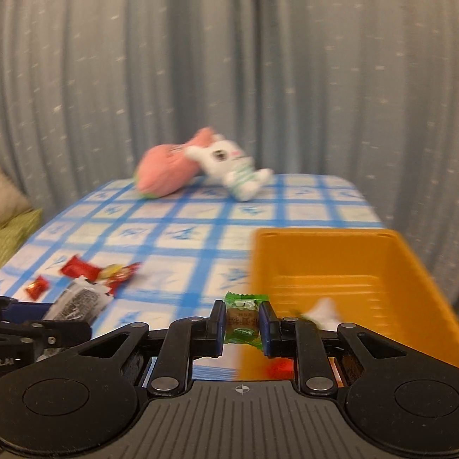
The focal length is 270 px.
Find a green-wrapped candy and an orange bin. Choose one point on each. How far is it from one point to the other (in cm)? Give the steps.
Green-wrapped candy: at (243, 320), depth: about 12.7 cm
Orange bin: at (377, 254), depth: about 33.9 cm
Gap in the image plane: about 19.2 cm
Depth gap = 33.9 - 12.7 = 21.2 cm
Straight-line distance = sqrt(gap in the image plane^2 + depth gap^2) = sqrt(19.2^2 + 21.2^2) = 28.6 cm
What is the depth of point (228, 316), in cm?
12.8
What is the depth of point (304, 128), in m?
0.723
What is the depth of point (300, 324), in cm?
9.2
